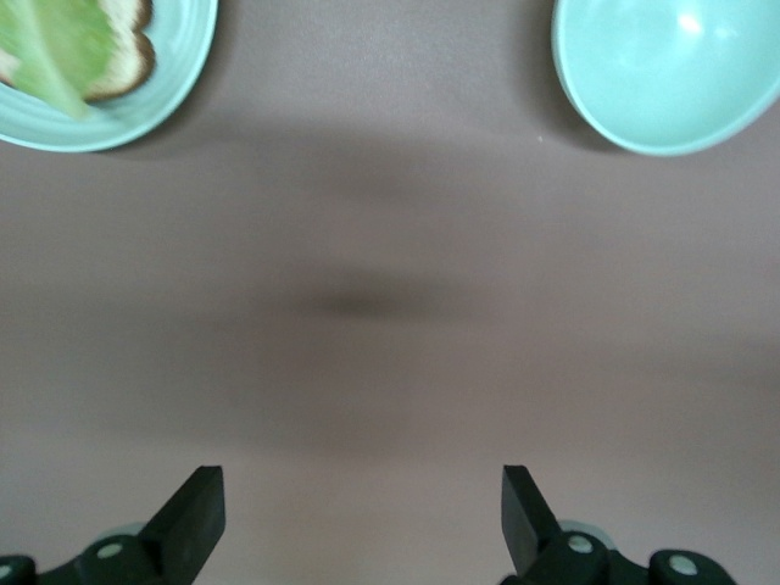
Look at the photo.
- How much more must the gripper move forward for its fingers to be level with the light blue plate near x=183, y=24, in centimeters?
= 12.2
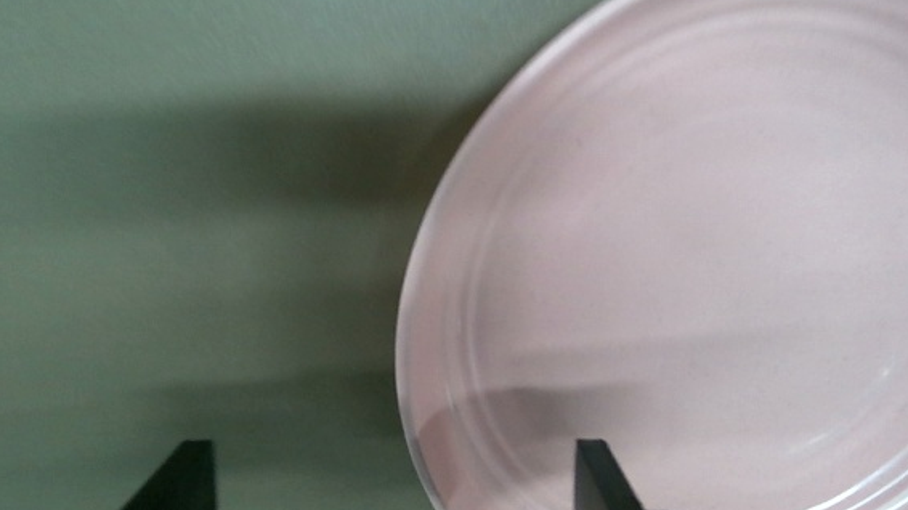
- How much more must the gripper move forward for its fingers to be level with the pink plate near x=677, y=257, in centimeters?
= 0.7
